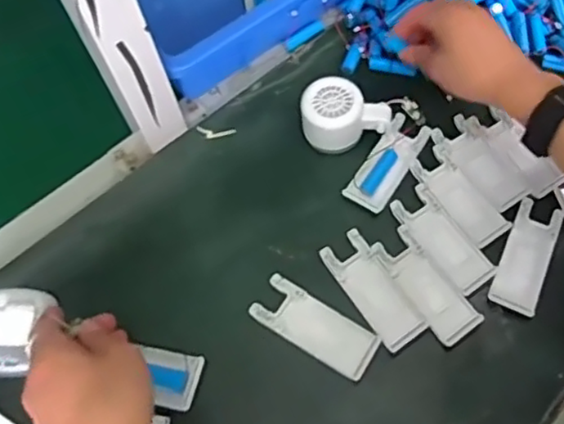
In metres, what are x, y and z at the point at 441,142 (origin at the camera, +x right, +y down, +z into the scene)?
(0.156, -0.067, 0.597)

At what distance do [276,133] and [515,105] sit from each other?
0.246m

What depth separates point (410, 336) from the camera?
20.71 inches

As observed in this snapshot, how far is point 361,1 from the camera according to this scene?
25.75 inches

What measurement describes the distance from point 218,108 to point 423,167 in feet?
0.699

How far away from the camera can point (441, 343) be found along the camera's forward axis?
522mm

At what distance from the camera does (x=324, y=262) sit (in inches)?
21.98

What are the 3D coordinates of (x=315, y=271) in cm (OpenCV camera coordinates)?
(3.1, 5.0, 55.5)

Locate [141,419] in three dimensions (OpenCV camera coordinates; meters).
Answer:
(-0.084, 0.126, 0.425)

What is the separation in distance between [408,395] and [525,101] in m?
0.251

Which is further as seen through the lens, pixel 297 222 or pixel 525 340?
pixel 297 222

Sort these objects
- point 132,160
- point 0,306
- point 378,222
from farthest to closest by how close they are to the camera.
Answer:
point 132,160, point 378,222, point 0,306

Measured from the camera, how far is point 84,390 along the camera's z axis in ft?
1.387

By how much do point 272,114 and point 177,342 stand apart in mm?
234

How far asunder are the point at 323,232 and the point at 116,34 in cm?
24.0

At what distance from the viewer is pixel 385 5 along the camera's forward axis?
638 mm

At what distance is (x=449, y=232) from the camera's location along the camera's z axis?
0.560 m

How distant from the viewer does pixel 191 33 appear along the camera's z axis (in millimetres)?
693

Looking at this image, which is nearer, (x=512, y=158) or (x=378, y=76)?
(x=512, y=158)

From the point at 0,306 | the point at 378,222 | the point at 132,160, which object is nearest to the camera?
the point at 0,306

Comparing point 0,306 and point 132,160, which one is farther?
point 132,160

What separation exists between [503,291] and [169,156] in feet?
1.093

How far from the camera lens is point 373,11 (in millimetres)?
653
